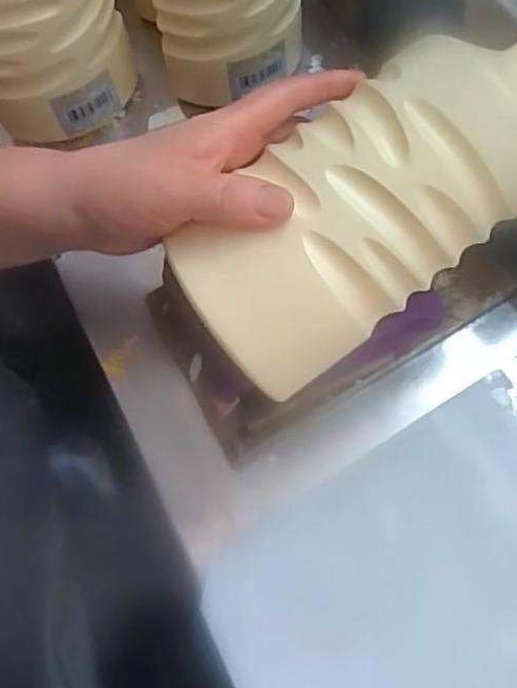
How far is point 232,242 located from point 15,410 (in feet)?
0.39

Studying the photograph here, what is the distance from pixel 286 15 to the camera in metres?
0.42

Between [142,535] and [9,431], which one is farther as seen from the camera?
[142,535]

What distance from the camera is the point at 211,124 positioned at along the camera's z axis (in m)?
0.30

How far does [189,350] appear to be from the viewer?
0.38m

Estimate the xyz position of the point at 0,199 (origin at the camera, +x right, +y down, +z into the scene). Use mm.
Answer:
(-128, -73, 319)

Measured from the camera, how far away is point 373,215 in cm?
28.2

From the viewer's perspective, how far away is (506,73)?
288mm

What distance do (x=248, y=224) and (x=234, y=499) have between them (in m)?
0.17

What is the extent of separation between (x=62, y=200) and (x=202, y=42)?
0.18 meters

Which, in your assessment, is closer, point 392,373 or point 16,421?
point 16,421

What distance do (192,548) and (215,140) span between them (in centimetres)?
21.6

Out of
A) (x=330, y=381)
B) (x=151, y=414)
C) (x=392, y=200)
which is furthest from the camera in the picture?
(x=151, y=414)

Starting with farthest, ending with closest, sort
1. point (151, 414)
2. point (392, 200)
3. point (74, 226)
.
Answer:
1. point (151, 414)
2. point (74, 226)
3. point (392, 200)

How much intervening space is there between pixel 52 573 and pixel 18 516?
2.5cm

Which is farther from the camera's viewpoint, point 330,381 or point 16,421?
point 330,381

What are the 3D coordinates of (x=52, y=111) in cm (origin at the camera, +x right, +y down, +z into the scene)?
(-14.3, -16.2, 43.5)

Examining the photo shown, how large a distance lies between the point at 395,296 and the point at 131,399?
186 millimetres

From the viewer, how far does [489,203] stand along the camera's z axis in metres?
0.29

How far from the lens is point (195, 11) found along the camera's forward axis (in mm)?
387

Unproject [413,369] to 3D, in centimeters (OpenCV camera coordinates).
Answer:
(9.4, 1.2, 40.6)

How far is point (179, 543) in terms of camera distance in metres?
0.38

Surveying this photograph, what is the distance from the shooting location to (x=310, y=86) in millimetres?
312
